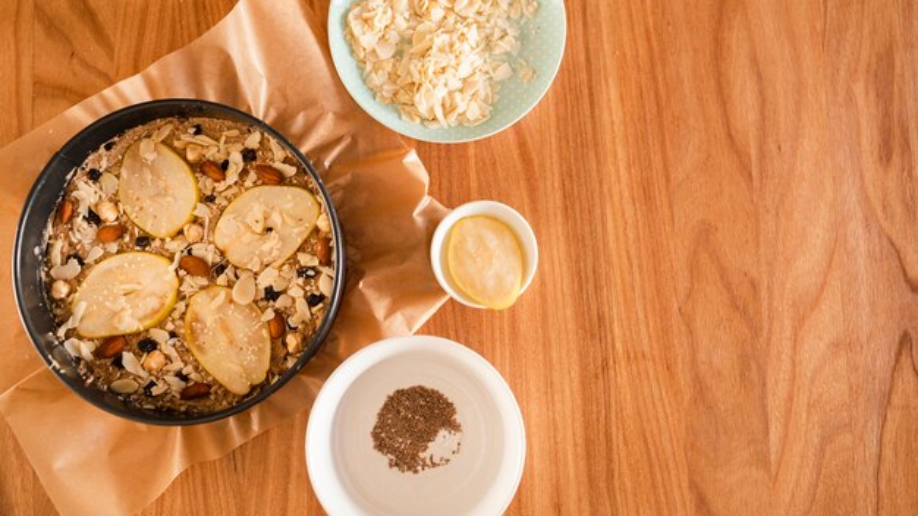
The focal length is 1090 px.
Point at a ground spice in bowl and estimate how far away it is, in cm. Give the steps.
Pixel: (417, 428)
Opposite edges: (377, 450), (455, 406)
Size in pixels = sqrt((455 - 377)**2 + (450 - 406)**2) = 90 px
Physical size ~ 6.4 cm
Distance = focal length * physical size / size in pixels = 1090 * 6.4 / 90 = 77.5 cm
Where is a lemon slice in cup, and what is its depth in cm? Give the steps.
Pixel: (486, 261)
Opposite edges: (465, 217), (506, 307)
Size in pixels = sqrt((506 - 465)**2 + (307 - 217)**2) = 99 px
Physical size ~ 7.1 cm
Distance = focal length * physical size / size in pixels = 1090 * 7.1 / 99 = 78.2 cm
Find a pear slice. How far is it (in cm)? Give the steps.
Pixel: (228, 339)
Opposite edges: (200, 292), (255, 384)
Size in pixels = sqrt((255 - 200)**2 + (384 - 292)**2) = 107 px
Physical size ~ 7.7 cm
Distance = focal length * physical size / size in pixels = 1090 * 7.7 / 107 = 78.4 cm
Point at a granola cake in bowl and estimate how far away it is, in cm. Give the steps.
Pixel: (178, 261)
Opposite edges: (19, 311), (333, 214)
Size in pixels = sqrt((333 - 19)**2 + (311 - 214)**2) = 329 px
Physical size ~ 23.7 cm
Distance = focal length * physical size / size in pixels = 1090 * 23.7 / 329 = 78.5 cm
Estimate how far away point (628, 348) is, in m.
0.812
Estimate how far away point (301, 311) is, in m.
0.780
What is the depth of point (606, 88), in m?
0.821
